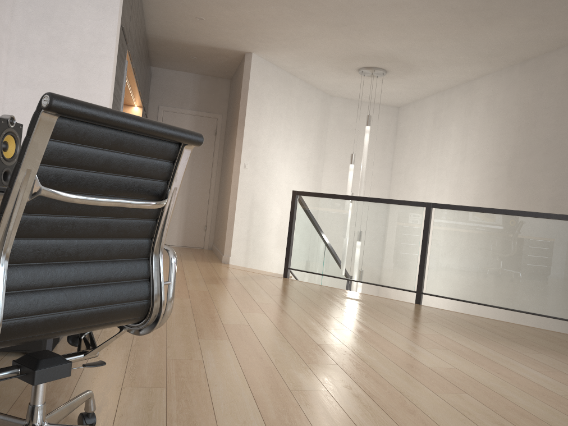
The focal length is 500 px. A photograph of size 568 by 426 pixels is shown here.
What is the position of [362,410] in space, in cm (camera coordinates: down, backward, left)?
(83, -209, -33)

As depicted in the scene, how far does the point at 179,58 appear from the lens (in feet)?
22.7

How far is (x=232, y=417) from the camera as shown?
74.2 inches

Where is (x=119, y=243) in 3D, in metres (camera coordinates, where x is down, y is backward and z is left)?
(0.08, -1.32, 0.44)

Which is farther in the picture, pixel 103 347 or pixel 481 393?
pixel 481 393

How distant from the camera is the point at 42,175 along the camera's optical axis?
42.2 inches

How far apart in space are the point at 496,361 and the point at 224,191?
4748mm

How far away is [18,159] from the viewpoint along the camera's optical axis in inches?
39.9

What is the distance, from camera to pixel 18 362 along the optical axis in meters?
1.30

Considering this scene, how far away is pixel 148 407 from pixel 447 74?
5702mm

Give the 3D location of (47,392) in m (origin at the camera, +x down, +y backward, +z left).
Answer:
(0.70, -1.93, 0.91)

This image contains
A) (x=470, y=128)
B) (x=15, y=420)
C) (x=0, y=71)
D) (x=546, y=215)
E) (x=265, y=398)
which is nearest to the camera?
(x=15, y=420)

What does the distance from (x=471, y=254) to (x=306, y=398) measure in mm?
3029

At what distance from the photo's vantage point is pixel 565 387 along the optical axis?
270cm

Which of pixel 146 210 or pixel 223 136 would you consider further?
pixel 223 136

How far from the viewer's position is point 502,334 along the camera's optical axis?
3884 mm

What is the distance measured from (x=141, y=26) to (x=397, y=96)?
4.27 m

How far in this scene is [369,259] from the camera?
5175 millimetres

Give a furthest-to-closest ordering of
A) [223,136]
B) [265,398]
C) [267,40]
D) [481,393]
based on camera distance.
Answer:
[223,136] > [267,40] > [481,393] > [265,398]

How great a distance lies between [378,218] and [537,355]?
214 centimetres

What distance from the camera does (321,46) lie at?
5.78 m

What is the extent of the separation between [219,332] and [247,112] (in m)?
3.85

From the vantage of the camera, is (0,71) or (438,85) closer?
(0,71)
